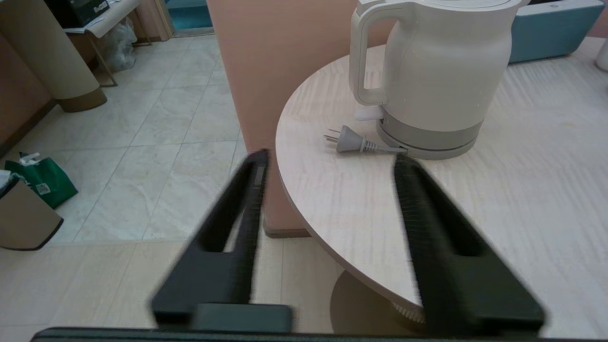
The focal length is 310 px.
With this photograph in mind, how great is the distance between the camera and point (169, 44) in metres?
2.524

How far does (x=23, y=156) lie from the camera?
142.8 centimetres

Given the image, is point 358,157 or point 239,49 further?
point 239,49

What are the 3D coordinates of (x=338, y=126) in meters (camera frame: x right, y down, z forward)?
(0.052, -0.073, 0.476)

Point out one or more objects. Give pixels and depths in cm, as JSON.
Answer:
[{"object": "kettle", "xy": [437, 80], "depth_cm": 34.7}]

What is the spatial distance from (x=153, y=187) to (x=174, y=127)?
0.454 m

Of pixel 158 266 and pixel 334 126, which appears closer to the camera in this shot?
pixel 334 126

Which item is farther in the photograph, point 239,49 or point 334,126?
point 239,49

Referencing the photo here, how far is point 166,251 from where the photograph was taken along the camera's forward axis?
121.4cm

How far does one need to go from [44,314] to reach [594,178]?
154.8cm

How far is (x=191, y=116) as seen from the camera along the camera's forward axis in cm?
183.4

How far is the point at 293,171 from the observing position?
0.411 meters

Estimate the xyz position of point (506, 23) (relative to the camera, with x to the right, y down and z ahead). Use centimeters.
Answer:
(20.7, -15.4, 31.8)

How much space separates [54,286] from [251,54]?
1.170 meters

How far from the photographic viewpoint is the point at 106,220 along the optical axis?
4.401 feet

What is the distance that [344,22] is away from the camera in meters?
0.656

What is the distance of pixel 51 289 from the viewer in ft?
3.788

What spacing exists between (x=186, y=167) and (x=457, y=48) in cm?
142.2
